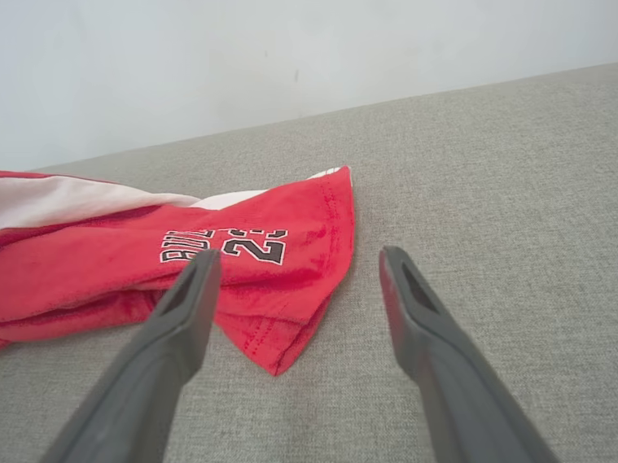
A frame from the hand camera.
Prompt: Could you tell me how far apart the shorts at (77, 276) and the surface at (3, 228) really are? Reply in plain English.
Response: About 2.6 inches.

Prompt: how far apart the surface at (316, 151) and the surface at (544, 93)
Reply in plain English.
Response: It's about 7.8 inches.

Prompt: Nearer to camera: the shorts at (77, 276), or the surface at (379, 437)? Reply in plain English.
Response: Going with the surface at (379, 437).

